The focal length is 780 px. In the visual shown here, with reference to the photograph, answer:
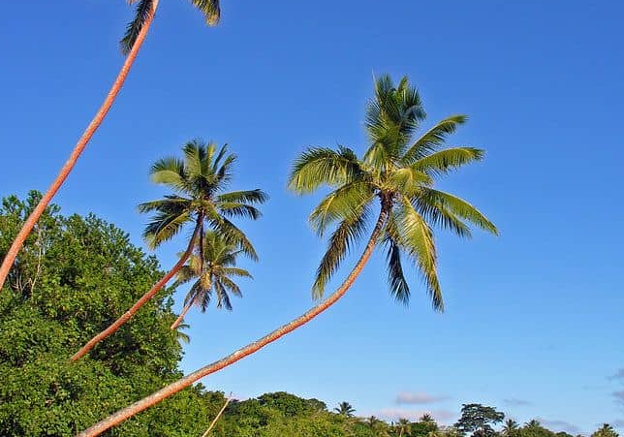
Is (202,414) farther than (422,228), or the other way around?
(202,414)

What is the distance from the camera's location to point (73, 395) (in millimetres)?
21200

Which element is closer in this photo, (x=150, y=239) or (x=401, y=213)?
(x=401, y=213)

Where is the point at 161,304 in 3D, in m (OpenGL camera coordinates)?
(-5.37, -3.09, -28.05)

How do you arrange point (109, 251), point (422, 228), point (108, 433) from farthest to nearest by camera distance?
point (109, 251) > point (108, 433) > point (422, 228)

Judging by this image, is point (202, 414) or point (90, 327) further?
point (202, 414)

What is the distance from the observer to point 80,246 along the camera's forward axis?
25.7m

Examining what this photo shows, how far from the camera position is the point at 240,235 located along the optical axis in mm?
31479

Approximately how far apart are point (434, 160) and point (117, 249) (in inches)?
516

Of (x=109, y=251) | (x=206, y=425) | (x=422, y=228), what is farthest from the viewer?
(x=206, y=425)

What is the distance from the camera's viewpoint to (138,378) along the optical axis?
2557 cm

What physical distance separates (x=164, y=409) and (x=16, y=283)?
8053 millimetres

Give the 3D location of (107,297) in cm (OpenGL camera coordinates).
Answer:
(-641, -250, -2467)

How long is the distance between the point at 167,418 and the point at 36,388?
10.5 meters

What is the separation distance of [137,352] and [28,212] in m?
5.89

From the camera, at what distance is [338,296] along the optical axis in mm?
18923

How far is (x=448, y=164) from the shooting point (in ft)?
65.6

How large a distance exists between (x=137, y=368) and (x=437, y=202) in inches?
476

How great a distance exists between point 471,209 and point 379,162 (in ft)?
8.84

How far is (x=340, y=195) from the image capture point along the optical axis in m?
19.7

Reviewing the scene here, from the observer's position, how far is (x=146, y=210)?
29.9m

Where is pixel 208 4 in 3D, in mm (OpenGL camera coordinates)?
(-2685, 5597, -20529)

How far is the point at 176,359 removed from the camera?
2903 centimetres
